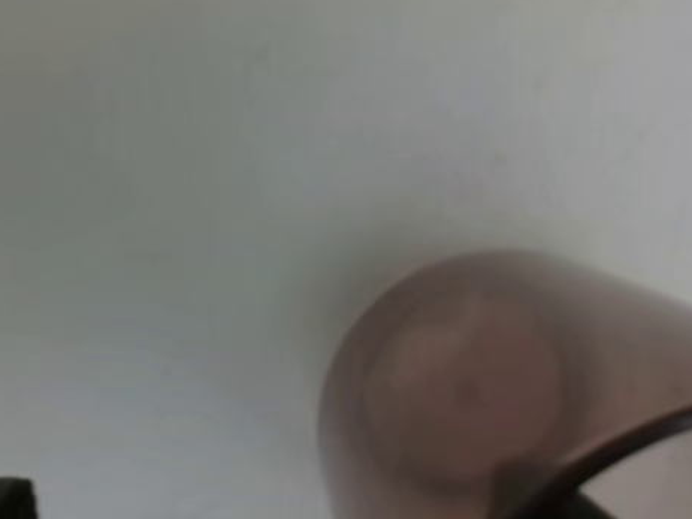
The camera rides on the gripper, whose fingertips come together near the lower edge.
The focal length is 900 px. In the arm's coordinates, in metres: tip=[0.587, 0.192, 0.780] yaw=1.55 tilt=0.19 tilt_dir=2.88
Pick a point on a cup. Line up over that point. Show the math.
Cup: pixel (471, 400)
Going straight down, the gripper lands at: (242, 385)
Error right in the image ~ 0.041 m
Error up in the image ~ 0.001 m
Image right, in the arm's axes = (cos(yaw), sin(yaw)) = (cos(1.55), sin(1.55)) = (0.021, 1.000)
Image up, in the arm's axes = (-sin(yaw), cos(yaw)) = (-1.000, 0.021)
Move = error right * image right + error up * image up = 0.041 * (0.021, 1.000) + 0.001 * (-1.000, 0.021) = (0.000, 0.041) m
Goal = tip + move = (0.587, 0.192) + (0.000, 0.041) = (0.587, 0.233) m
Length of the move = sqrt(0.000**2 + 0.041**2) = 0.041 m
Lined up before the move (within 0.02 m)? 0.041 >= 0.02, so no
